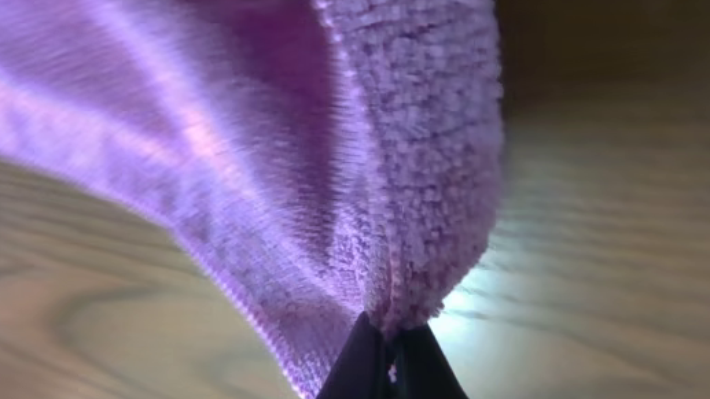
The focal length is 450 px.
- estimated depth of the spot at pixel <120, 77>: 0.140 m
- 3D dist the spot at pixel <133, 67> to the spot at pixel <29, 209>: 0.120 m
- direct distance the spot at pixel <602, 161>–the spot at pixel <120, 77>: 0.143 m
